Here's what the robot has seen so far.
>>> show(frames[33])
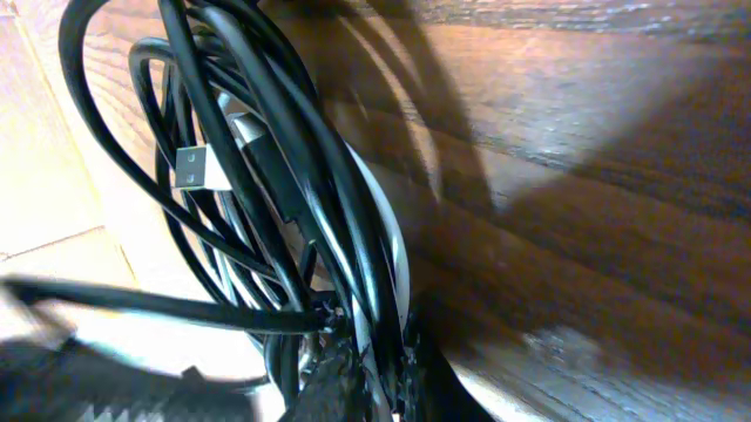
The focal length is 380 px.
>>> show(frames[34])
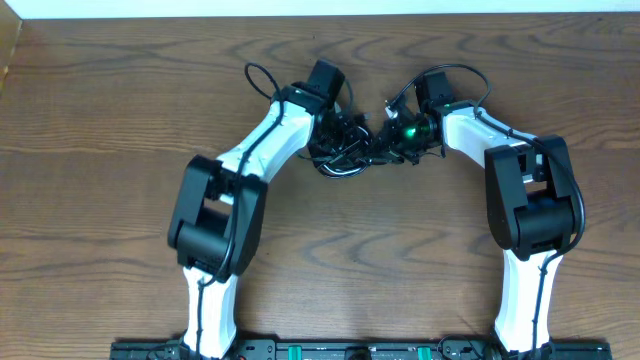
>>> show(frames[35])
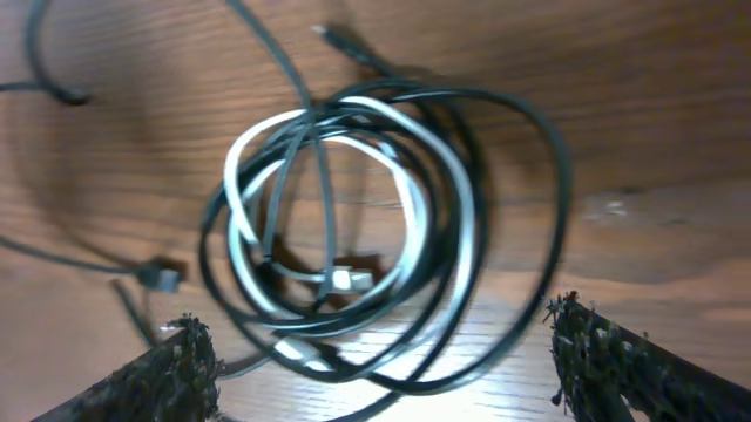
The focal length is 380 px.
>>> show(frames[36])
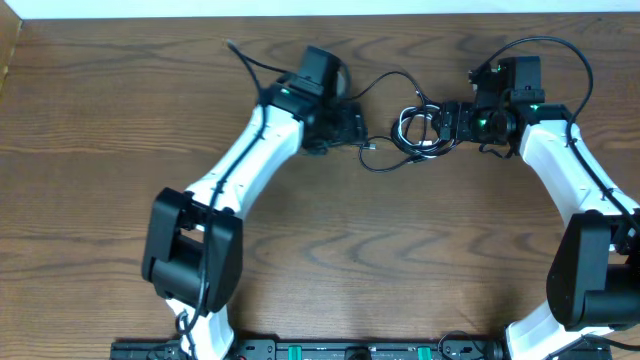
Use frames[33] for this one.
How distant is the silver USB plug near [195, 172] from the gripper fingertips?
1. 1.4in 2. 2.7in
2
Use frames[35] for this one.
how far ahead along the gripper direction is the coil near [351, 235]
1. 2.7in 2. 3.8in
2
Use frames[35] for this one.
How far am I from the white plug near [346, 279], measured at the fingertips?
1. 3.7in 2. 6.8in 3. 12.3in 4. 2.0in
1
